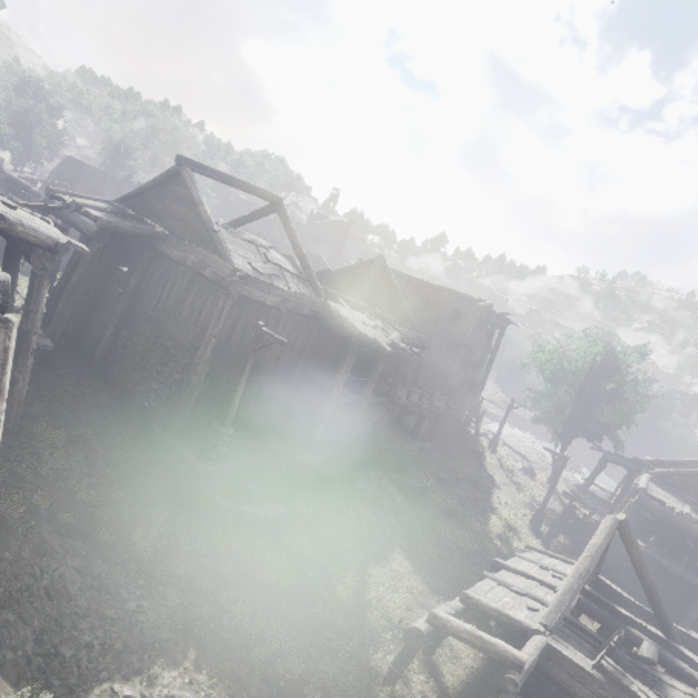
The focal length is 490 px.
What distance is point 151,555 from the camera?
12739mm

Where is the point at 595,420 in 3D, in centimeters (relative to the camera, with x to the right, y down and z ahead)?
(1854, 538, 3699)

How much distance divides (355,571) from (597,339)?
3022 centimetres

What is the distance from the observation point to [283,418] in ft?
69.8

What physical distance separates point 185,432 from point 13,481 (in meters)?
6.29

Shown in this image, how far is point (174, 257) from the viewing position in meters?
17.9

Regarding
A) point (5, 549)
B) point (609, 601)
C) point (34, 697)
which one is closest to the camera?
point (34, 697)

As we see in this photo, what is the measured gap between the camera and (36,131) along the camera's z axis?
183 feet

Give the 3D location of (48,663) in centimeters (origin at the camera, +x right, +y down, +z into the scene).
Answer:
(-560, 586, 911)

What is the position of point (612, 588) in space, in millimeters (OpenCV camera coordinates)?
(10617, 9630, 19785)

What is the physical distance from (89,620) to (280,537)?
668cm

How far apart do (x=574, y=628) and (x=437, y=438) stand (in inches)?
753

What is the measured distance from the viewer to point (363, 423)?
2232 cm

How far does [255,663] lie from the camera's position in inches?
447

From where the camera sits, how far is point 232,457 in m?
16.9

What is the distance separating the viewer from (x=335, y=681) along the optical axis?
40.3 ft

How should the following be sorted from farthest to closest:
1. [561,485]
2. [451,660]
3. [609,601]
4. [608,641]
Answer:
[561,485]
[609,601]
[451,660]
[608,641]

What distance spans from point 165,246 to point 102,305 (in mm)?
3926

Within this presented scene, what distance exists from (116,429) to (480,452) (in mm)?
26775

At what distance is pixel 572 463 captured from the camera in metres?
65.4

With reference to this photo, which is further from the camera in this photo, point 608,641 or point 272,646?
point 608,641

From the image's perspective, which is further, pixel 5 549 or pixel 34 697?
pixel 5 549

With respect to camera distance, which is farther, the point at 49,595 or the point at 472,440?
the point at 472,440
